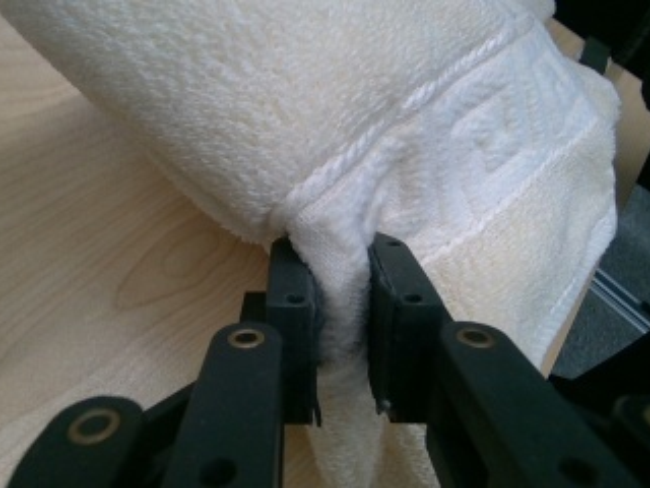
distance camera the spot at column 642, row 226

About 56.4 in.

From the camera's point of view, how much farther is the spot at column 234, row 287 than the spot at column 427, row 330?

By about 3.1 in.

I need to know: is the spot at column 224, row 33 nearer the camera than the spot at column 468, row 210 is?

yes

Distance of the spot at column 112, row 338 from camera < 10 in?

yes

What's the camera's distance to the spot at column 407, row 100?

It's 4.5 in away.

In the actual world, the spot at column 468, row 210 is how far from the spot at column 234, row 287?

About 3.2 in apart.

